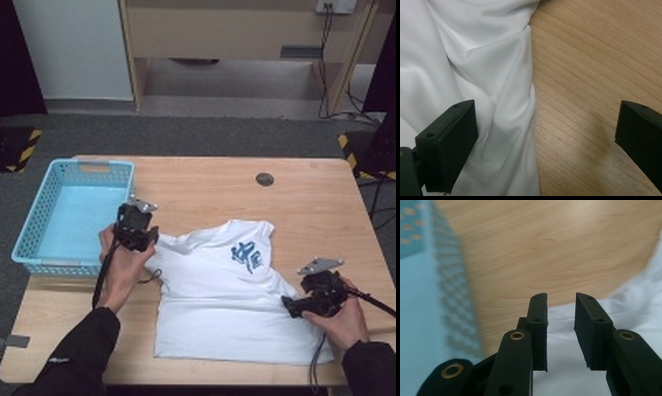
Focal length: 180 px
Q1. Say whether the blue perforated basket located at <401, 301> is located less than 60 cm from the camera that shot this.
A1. yes

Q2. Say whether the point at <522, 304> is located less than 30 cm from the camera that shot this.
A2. yes

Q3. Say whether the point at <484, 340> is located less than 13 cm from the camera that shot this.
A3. no

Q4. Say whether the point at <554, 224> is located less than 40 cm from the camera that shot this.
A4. yes

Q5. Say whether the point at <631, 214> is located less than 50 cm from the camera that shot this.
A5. yes

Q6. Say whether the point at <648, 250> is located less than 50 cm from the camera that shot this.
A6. yes

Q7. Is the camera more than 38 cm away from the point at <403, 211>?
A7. no

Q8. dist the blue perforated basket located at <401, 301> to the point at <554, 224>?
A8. 22.0 cm

